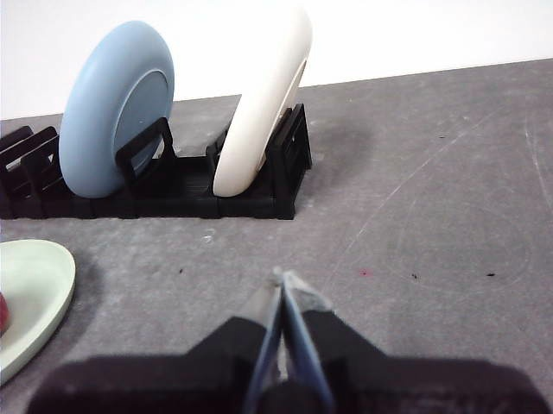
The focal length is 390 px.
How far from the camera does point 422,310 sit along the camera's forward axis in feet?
0.880

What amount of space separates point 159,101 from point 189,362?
1.451 ft

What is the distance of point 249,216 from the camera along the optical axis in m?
0.402

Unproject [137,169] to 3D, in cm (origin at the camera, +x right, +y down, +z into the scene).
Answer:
(-17.0, -4.3, 45.7)

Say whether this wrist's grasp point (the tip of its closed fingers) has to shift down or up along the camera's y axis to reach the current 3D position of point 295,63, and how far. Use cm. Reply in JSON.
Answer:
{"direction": "up", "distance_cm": 14.0}

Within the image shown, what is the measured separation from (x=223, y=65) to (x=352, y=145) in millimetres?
387

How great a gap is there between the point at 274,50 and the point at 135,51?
5.51 inches

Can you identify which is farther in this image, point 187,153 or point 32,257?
point 187,153

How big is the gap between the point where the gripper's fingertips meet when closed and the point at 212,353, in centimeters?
5.7

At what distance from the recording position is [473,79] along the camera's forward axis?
63.2cm

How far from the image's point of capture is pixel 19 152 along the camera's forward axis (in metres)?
0.477

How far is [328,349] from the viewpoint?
82 mm

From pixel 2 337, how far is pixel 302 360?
0.323 m

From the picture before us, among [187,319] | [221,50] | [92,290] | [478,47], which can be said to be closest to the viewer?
[187,319]

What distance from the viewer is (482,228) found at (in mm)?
327

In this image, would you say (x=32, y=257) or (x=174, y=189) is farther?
(x=174, y=189)

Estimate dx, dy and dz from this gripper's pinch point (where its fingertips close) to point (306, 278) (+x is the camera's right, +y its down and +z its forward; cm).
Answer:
(1.8, 3.2, 17.9)

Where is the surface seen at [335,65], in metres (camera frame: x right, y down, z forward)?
(0.098, -0.264, 0.732)

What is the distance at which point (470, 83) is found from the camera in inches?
24.50

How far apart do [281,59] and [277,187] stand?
0.121 metres

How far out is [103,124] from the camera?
35.0 cm

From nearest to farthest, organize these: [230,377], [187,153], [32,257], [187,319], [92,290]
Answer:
[230,377]
[187,319]
[92,290]
[32,257]
[187,153]

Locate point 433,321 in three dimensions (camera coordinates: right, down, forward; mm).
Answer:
(99, 77, 259)

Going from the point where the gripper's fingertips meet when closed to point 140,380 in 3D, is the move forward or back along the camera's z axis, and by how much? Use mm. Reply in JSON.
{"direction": "back", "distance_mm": 81}

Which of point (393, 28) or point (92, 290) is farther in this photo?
point (393, 28)

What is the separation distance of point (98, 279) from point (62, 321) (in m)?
0.048

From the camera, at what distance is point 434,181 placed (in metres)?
0.400
